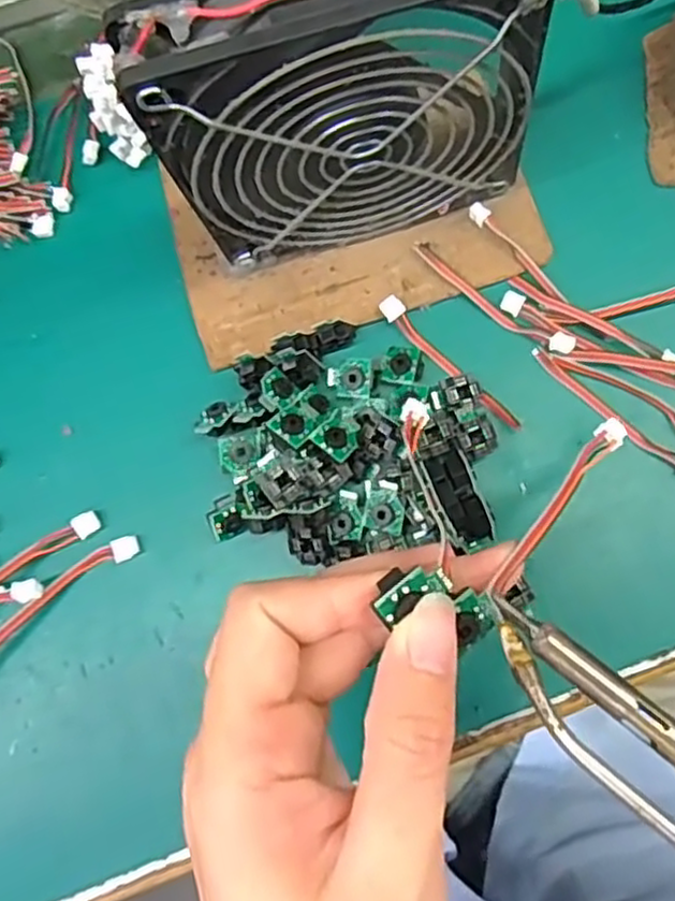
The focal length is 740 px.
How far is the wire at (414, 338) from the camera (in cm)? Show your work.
Edge pixels: (383, 299), (512, 429)
Actual size ≈ 7.0 cm
Size in the image = √((512 - 383)² + (429 - 299)²) = 183 px
Depth = focal length × actual size / size in the image = 740 × 7.0 / 183 = 28.3 cm
